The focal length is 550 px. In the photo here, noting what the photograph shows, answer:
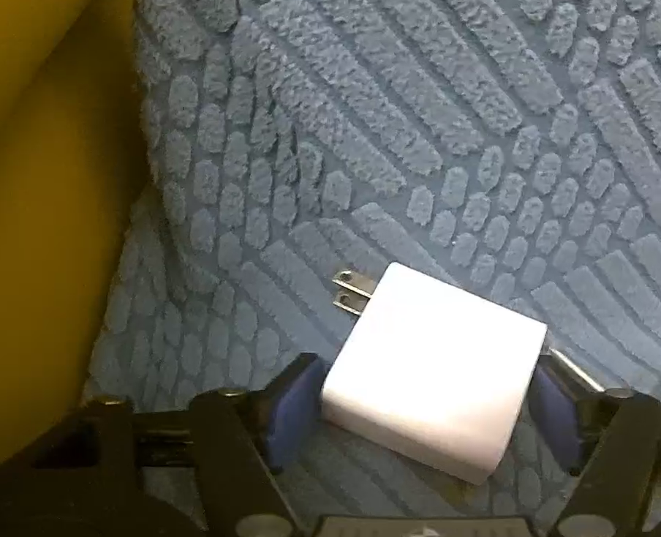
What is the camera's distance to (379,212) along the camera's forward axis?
0.166 m

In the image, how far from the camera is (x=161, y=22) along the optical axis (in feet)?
0.415

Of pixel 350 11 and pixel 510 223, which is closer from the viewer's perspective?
pixel 350 11

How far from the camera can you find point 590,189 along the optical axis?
15.3 cm

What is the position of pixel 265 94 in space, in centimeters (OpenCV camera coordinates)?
(-1.8, -4.6, 14.1)

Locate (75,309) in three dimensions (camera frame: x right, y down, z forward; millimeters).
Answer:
(-78, 13, 154)

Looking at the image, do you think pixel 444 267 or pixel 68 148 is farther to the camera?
pixel 444 267

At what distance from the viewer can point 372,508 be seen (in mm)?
158

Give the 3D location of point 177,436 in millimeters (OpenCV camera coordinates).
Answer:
(-29, 30, 94)

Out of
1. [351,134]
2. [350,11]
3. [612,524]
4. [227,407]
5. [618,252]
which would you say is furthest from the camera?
[618,252]

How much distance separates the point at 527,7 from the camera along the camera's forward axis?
0.117m

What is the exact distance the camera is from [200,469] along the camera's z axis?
8.0 centimetres

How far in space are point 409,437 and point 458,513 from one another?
33mm

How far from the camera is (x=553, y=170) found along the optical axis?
0.150m

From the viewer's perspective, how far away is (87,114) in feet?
0.481

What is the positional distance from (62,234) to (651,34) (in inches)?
6.74

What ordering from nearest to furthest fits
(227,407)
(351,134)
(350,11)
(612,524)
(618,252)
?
(612,524) → (227,407) → (350,11) → (351,134) → (618,252)

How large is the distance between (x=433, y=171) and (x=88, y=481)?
122 millimetres

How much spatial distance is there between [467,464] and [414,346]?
3.8cm

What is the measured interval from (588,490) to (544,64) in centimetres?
10.8

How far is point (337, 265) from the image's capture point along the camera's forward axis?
0.179 metres

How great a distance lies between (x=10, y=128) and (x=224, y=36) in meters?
0.059

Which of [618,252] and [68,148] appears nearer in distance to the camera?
[68,148]
